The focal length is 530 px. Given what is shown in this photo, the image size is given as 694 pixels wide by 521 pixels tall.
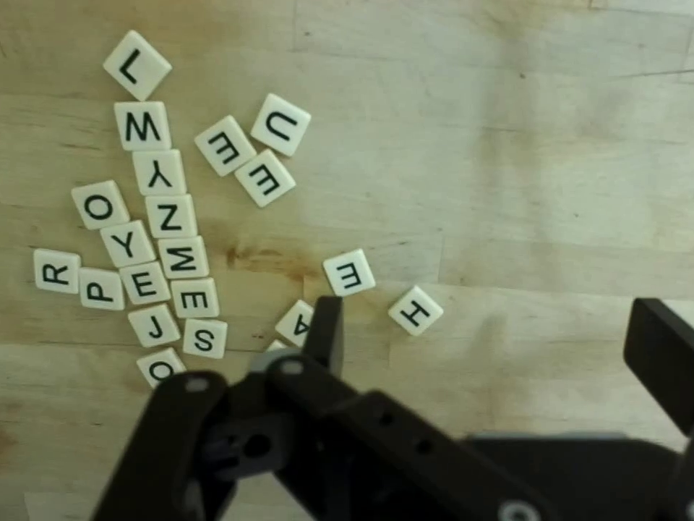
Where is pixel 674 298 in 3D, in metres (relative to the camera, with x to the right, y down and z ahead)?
(0.151, 0.017, 0.234)

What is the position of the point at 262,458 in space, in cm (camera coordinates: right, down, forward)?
(-1.8, 4.3, 11.7)

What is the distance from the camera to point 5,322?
26.0 cm

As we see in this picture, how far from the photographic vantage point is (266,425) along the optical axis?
0.114 metres

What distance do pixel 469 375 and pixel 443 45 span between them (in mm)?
151

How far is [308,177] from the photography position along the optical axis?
224 millimetres

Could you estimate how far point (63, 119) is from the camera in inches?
8.72

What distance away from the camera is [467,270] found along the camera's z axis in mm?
236

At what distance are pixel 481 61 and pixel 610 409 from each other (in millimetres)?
182

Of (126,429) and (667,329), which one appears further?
(126,429)

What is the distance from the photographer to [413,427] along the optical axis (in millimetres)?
88

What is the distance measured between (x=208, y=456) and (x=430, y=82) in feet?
0.529

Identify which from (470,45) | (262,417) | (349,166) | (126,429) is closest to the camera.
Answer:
(262,417)

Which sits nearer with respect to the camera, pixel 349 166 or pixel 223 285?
pixel 349 166

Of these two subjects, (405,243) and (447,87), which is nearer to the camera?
(447,87)

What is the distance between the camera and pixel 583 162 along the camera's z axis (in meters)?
0.214

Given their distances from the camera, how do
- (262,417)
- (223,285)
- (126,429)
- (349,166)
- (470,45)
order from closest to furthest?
(262,417) < (470,45) < (349,166) < (223,285) < (126,429)

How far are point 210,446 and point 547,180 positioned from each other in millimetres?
175

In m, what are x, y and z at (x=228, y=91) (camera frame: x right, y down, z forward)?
(-0.046, -0.066, 0.212)

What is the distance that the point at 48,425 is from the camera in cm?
28.3

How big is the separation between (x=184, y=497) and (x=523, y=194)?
182mm

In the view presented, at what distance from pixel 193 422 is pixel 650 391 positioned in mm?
119

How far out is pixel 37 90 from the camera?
0.218m
